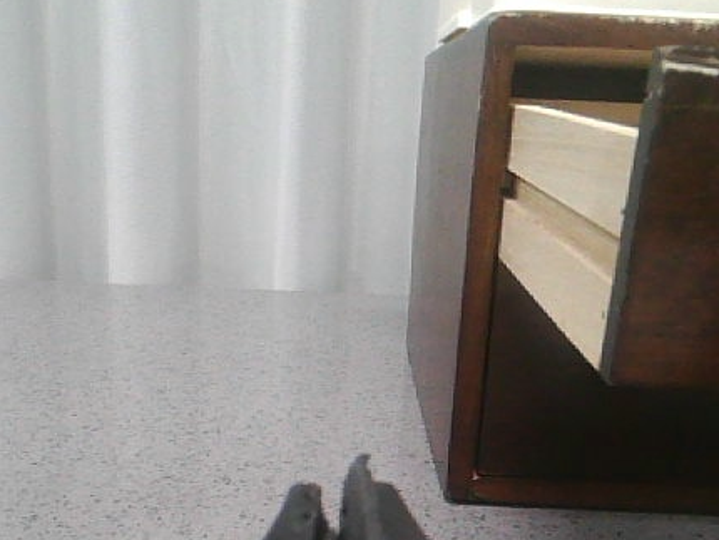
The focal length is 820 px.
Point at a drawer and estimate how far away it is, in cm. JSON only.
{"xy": [688, 229], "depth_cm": 19.1}
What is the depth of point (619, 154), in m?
0.20
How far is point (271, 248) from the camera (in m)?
0.78
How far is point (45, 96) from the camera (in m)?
0.73
